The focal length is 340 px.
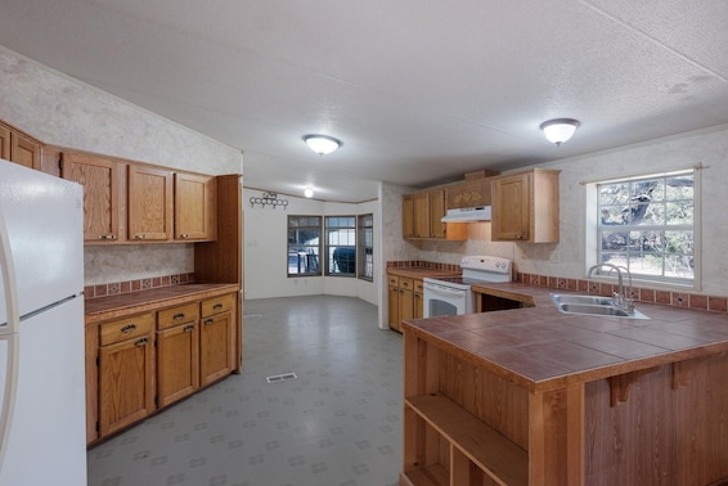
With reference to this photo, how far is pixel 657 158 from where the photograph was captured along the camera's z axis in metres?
2.85

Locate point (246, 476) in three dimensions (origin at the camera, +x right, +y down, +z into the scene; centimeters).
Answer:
(-73, 143, 214)

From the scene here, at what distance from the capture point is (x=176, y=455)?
2.33 metres

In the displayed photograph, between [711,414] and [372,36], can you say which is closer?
[372,36]

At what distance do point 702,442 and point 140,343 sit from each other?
12.3 feet

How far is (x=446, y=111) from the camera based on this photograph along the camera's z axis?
8.21ft

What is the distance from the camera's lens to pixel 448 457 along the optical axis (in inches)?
81.8

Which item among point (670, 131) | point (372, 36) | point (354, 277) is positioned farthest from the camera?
point (354, 277)

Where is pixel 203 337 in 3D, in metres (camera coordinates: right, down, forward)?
(-1.52, 0.89, 3.25)

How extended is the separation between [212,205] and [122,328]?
154cm

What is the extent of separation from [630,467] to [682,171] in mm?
2314

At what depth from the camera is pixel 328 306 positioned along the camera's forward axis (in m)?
7.14

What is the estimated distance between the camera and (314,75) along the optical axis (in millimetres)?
2081

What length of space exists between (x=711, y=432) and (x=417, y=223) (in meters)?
3.76

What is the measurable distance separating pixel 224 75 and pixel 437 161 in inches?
102

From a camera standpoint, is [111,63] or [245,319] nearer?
[111,63]

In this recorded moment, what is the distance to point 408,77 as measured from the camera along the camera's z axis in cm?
203

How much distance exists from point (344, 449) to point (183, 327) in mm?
1720

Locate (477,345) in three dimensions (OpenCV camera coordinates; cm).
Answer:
(54, 49, 166)

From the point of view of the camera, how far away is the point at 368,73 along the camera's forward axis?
2.01 meters

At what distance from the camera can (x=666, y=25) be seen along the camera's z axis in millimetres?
1398

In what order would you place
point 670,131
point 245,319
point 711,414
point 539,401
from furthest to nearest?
point 245,319
point 670,131
point 711,414
point 539,401
